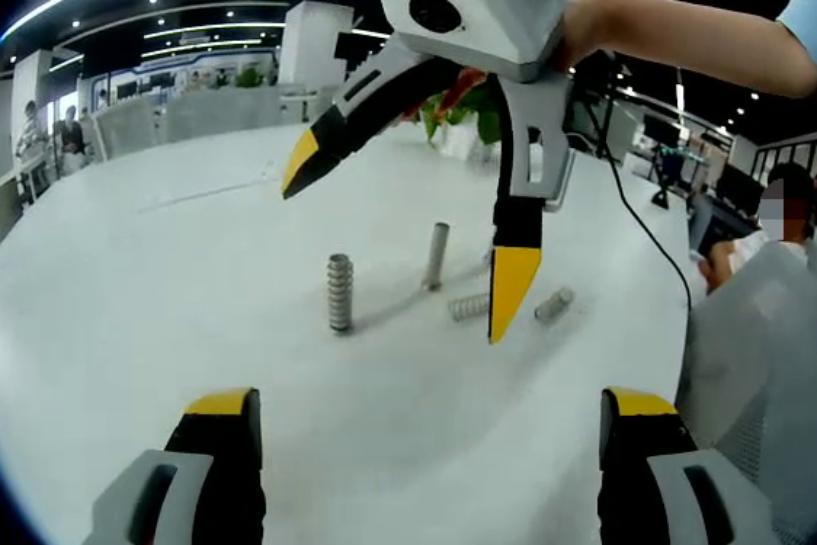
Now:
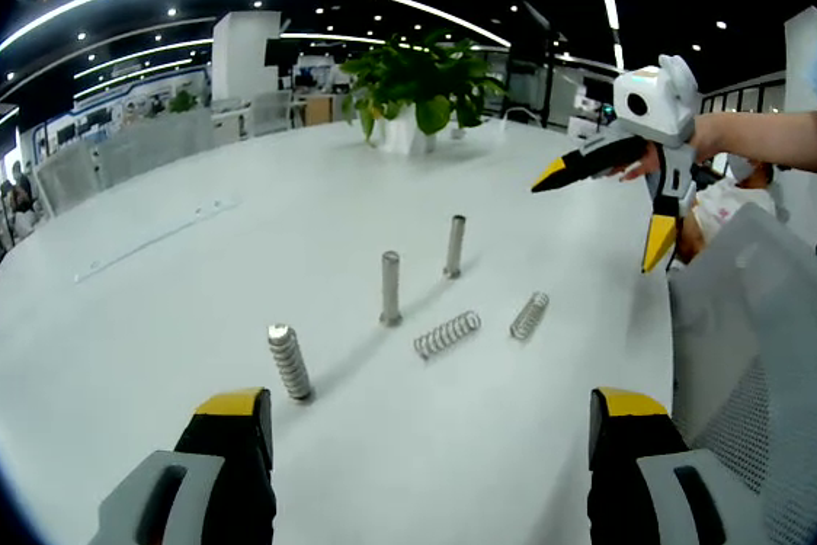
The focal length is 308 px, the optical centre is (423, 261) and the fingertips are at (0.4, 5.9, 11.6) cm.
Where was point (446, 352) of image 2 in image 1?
[476, 320]
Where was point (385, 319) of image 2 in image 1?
[427, 283]
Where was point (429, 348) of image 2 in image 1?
[461, 312]
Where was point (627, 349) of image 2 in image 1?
[640, 351]
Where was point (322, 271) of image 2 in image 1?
[374, 238]
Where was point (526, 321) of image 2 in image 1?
[551, 309]
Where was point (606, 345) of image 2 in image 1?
[622, 344]
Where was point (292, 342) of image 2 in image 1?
[349, 270]
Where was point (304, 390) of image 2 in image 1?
[345, 322]
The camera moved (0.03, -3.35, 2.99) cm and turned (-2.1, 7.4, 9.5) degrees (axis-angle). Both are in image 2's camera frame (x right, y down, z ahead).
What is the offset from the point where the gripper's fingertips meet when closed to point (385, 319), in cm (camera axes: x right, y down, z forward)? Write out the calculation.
In image 1: (427, 283)
Lens distortion: small
With the camera's turn undone = (427, 283) rotated by (2.1, -7.4, -9.5) degrees = (390, 274)
Shift in y = 274 - 319 = -45 px
Pixels from centre = 274 - 261 = 13 px
Depth = (focal length * move down - pixels from centre * move ahead) / shift = (308 * (-3.35) - 13 * 2.99) / (-45) = (-1031.8 - 38.87) / (-45) = -1070.67 / (-45) = 23.8 cm
Right of the camera = (x - centre x) * depth / focal length = (385 - 423) * 23.8 / 308 = -2.9 cm
Down from the camera = (y - centre y) * depth / focal length = (319 - 261) * 23.8 / 308 = 4.5 cm
From the fingertips = (right, down, depth) - fingertips = (-2.9, 4.5, 23.8) - (0.4, 5.9, 11.6) = (-3.3, -1.4, 12.2) cm
Between the fingers? no
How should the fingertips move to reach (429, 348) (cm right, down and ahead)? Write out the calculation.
In image 1: (461, 312)
Lens distortion: small
With the camera's turn undone = (461, 312) rotated by (2.1, -7.4, -9.5) degrees = (428, 297)
Shift in y = 297 - 348 = -51 px
Pixels from centre = 297 - 261 = 36 px
Depth = (focal length * move down - pixels from centre * move ahead) / shift = (308 * (-3.35) - 36 * 2.99) / (-51) = (-1031.8 - 107.64) / (-51) = -1139.44 / (-51) = 22.3 cm
Right of the camera = (x - centre x) * depth / focal length = (429 - 423) * 22.3 / 308 = 0.4 cm
Down from the camera = (y - centre y) * depth / focal length = (348 - 261) * 22.3 / 308 = 6.3 cm
From the fingertips = (right, down, depth) - fingertips = (0.4, 6.3, 22.3) - (0.4, 5.9, 11.6) = (0.0, 0.4, 10.7) cm
Between the fingers? no
